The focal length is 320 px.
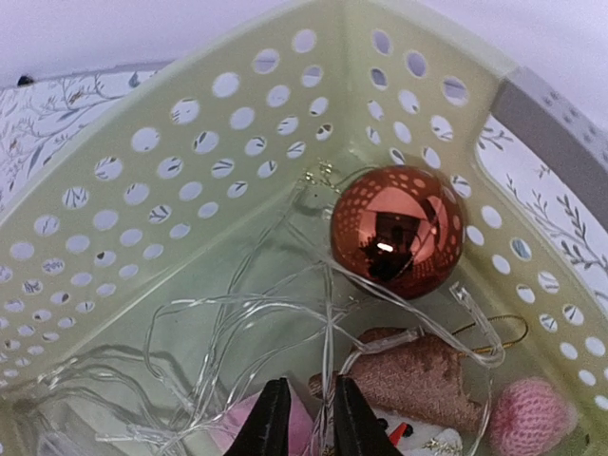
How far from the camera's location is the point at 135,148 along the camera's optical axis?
3.46 inches

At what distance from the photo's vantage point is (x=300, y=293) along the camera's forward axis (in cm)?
13.5

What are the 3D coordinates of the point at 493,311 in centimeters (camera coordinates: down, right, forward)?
(3.6, 8.0, 11.9)

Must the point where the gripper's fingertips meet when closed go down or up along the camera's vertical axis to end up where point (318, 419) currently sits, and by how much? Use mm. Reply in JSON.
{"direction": "down", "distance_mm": 21}

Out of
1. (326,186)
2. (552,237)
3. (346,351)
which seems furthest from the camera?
(326,186)

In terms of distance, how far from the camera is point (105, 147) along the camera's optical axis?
0.265ft

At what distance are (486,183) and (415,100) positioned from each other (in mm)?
35

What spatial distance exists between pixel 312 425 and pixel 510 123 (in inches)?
4.74

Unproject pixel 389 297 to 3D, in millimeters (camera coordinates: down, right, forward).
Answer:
(27, 32, 118)

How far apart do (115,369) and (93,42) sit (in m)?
0.29

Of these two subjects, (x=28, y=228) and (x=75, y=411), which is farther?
(x=75, y=411)

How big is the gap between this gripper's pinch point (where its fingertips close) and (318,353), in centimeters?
3.1

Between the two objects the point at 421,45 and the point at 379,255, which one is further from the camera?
the point at 379,255

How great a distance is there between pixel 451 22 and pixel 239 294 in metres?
0.13

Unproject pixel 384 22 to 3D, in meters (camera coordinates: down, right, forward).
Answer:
(-0.061, 0.024, 0.082)

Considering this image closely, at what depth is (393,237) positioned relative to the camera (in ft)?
0.32

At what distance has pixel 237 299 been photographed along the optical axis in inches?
5.43

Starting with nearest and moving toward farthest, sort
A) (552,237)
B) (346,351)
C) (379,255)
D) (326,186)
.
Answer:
(552,237)
(379,255)
(346,351)
(326,186)

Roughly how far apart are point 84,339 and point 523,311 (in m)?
0.21

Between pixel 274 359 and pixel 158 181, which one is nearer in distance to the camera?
pixel 158 181

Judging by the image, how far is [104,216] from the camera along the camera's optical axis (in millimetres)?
97

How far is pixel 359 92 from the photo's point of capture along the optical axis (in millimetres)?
118

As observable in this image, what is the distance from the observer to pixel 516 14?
12.5cm

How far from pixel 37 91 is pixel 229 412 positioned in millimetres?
387

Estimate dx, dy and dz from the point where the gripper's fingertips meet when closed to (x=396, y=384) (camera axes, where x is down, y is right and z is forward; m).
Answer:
(0.003, 0.030, 0.008)

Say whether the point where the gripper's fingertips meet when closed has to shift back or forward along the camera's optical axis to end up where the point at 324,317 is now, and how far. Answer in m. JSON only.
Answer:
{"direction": "forward", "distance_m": 0.036}

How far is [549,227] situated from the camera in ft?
0.24
